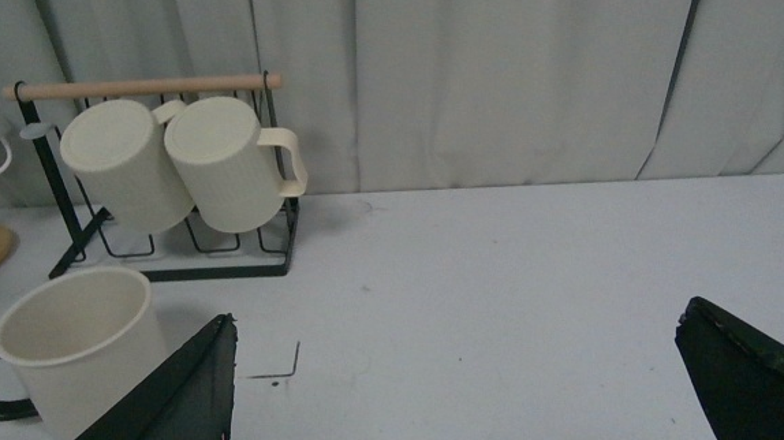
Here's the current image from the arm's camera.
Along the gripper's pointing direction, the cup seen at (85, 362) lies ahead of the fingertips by 158 mm.
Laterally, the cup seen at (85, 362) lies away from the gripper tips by 196 mm left.
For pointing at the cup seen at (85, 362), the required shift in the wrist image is down.
